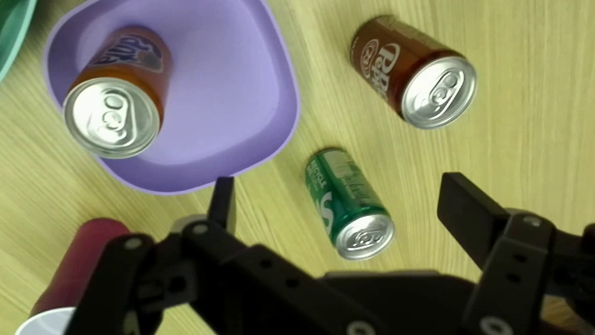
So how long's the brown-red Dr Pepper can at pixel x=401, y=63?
approx. 4.3 inches
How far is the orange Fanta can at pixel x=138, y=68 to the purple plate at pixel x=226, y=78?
approx. 4.5 inches
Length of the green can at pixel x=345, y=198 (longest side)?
approx. 4.4 inches
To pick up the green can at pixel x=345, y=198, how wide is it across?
approx. 2.1 inches
